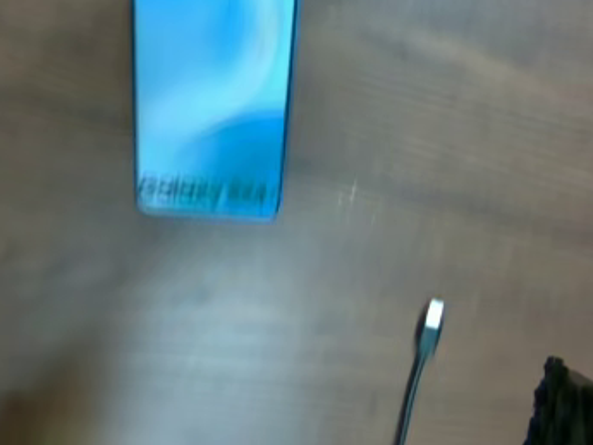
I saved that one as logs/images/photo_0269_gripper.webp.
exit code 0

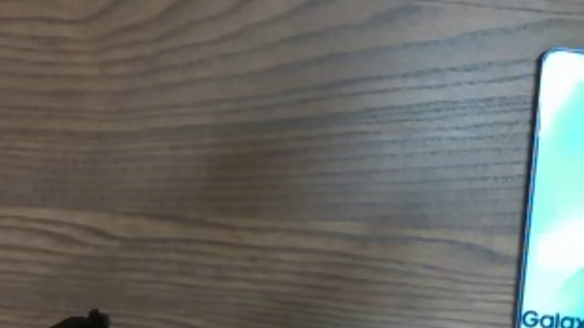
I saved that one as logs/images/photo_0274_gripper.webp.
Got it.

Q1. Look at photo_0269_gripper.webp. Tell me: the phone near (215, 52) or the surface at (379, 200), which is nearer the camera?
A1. the phone near (215, 52)

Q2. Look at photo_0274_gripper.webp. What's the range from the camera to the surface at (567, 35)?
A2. 31.3 centimeters

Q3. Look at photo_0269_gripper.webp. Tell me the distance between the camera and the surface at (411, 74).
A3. 26.9 centimeters

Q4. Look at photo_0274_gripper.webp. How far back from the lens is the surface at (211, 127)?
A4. 33.2 centimeters

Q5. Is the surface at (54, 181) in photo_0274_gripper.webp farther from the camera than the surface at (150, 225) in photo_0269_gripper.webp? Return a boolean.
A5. true

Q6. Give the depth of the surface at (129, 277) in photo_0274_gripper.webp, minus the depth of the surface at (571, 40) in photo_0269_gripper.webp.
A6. 7.0 centimeters

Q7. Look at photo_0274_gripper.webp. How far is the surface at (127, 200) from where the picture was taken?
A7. 33.7 centimeters

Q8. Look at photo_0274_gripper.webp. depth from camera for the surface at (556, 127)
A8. 30.7 centimeters

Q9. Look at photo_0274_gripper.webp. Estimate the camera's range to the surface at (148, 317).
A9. 33.7 centimeters

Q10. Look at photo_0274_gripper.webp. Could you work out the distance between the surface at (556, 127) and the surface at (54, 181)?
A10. 26.1 centimeters

